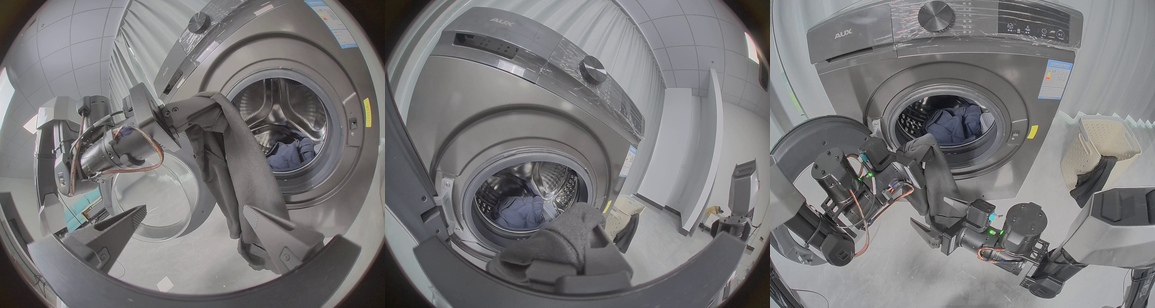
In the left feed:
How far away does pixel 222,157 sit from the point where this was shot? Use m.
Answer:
0.150 m.
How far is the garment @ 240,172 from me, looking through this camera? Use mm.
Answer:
That's 130 mm.
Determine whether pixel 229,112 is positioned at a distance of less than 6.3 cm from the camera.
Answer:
nope
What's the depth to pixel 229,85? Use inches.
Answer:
Depth: 8.2 in.
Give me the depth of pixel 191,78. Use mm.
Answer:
Somewhere near 246 mm.
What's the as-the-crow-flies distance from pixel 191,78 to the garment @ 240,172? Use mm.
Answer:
About 265 mm apart.
